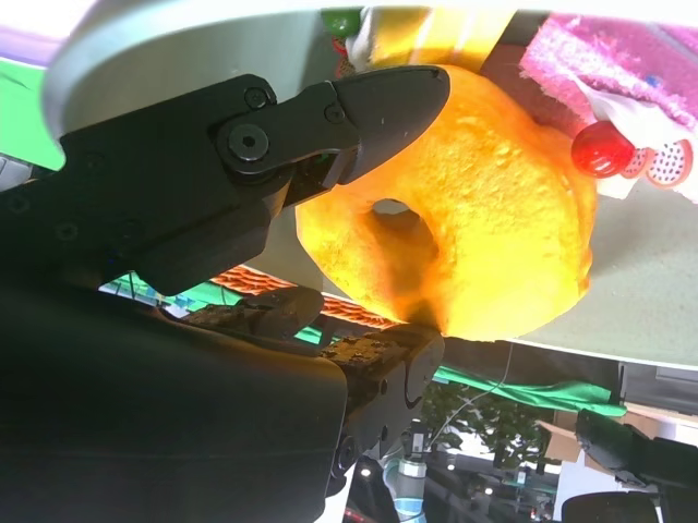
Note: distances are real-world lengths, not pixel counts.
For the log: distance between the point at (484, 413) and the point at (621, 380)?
122.8 inches

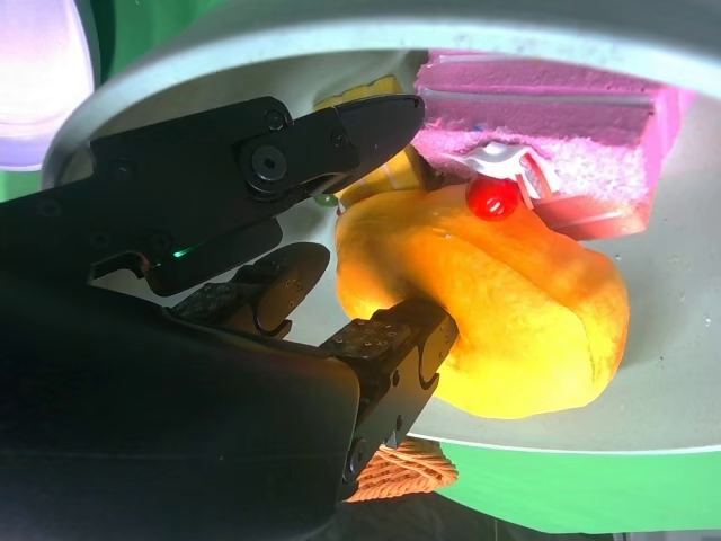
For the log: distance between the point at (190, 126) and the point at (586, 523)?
23.5 inches

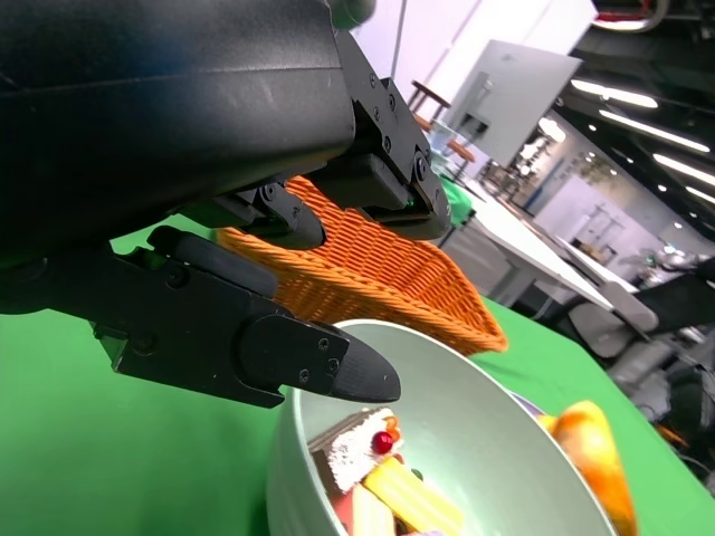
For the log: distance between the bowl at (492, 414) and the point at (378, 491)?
4.5 inches

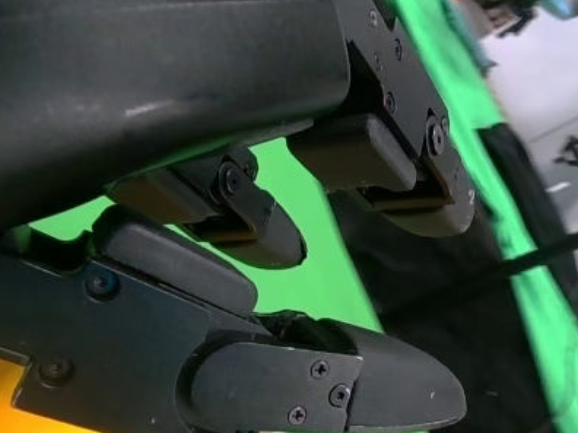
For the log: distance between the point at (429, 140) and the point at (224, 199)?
2.2 inches

